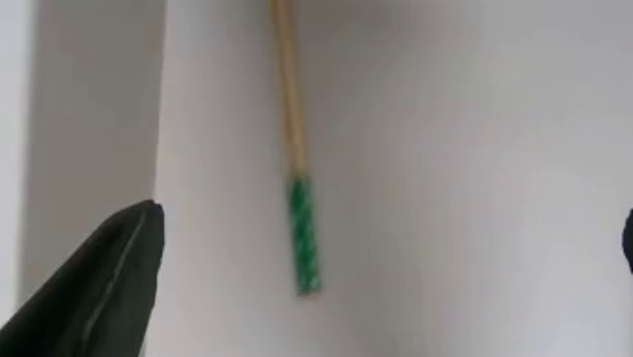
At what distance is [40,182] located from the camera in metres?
0.27

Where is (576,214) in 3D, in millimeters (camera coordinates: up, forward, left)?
(-21, 359, -156)

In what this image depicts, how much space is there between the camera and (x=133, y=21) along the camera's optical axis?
343mm

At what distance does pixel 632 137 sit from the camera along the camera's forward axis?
362mm

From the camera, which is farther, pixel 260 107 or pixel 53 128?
pixel 260 107

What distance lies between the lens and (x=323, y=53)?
1.264 feet

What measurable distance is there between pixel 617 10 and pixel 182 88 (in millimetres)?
266

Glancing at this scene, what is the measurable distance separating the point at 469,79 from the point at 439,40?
1.17 inches

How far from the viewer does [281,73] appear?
0.39 meters

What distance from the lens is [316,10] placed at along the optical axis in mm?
383

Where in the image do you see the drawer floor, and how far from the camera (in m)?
[506, 129], 0.373 m

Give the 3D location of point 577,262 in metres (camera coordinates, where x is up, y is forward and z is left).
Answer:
(-0.050, 0.354, -0.156)

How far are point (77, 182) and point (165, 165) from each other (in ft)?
0.29

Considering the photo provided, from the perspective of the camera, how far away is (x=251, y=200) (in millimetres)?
381

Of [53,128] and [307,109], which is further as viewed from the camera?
[307,109]

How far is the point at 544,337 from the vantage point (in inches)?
13.71

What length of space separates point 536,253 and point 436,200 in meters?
0.07

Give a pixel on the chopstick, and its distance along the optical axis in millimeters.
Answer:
(284, 92), 388 millimeters
